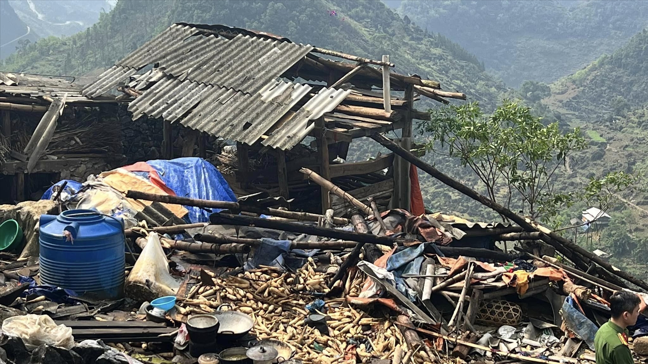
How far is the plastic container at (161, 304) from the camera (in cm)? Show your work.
Opposite edges: (150, 304), (176, 300)
Physical span ≈ 28.0 cm
Span in the image = sqrt((176 - 150)^2 + (304 - 300)^2) = 26 px
Focal length ≈ 590 px
Distance = focal length * physical span / span in the image = 590 * 28.0 / 26 = 635.4 cm
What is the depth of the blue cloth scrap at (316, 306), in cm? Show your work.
Opposite edges: (305, 306), (325, 306)
Physical span ≈ 23.7 cm
Span in the image = 325 - 305 = 20 px
Distance = focal length * physical span / span in the image = 590 * 23.7 / 20 = 699.1 cm
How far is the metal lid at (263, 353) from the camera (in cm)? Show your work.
Opposite edges: (245, 353), (277, 353)
Physical span ≈ 28.6 cm
Span in the image = 277 - 245 = 32 px
Distance = focal length * physical span / span in the image = 590 * 28.6 / 32 = 527.3 cm
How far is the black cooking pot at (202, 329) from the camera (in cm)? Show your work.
Opposite edges: (185, 325), (219, 325)
Physical span ≈ 31.1 cm
Span in the image = 219 - 185 = 34 px
Distance = focal length * physical span / span in the image = 590 * 31.1 / 34 = 539.7 cm
